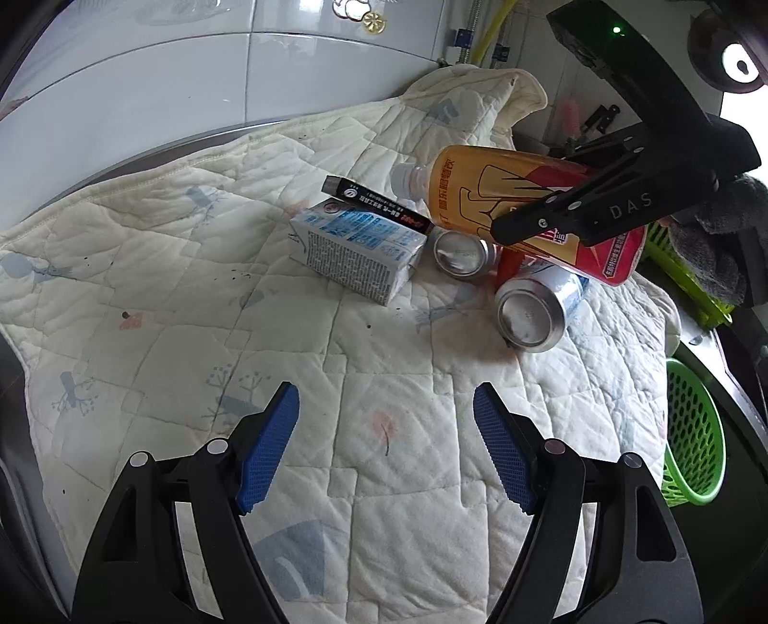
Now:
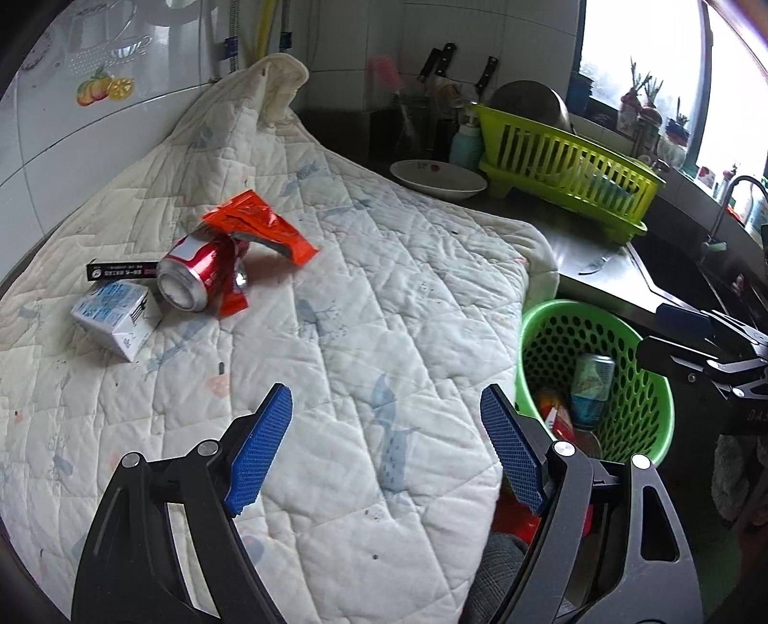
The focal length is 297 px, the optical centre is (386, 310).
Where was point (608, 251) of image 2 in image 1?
[703, 332]
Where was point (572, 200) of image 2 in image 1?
[688, 281]
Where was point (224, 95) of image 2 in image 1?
[470, 84]
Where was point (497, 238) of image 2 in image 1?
[648, 297]
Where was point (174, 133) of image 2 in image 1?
[408, 93]
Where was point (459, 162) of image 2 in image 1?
hidden
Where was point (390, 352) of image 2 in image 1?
[615, 362]
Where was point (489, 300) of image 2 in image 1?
[653, 344]
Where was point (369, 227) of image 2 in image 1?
hidden
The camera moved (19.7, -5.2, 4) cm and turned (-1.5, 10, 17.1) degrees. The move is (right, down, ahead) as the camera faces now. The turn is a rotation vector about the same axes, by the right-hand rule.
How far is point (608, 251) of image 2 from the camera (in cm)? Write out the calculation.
Same point in image 1: (703, 332)
Lens distortion: too large to triangulate
Depth ≈ 44.4 cm
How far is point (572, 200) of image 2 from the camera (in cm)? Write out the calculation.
Same point in image 1: (688, 281)
Lens distortion: too large to triangulate
Depth ≈ 46.7 cm
